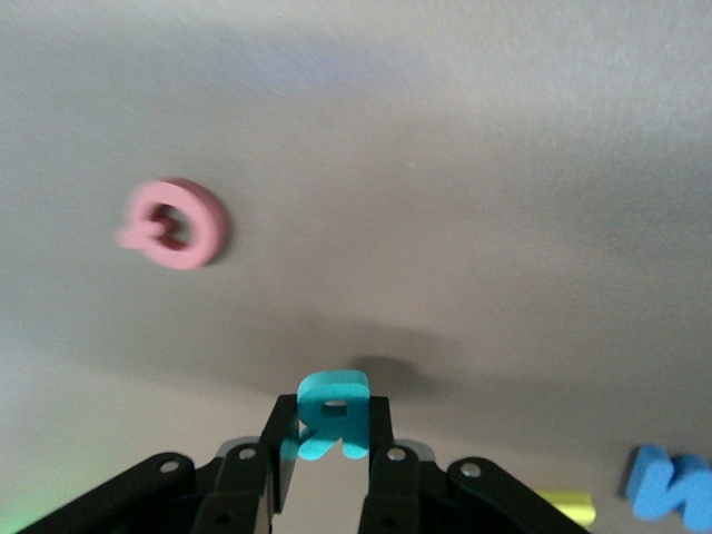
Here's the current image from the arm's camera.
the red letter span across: 34mm
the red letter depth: 156mm
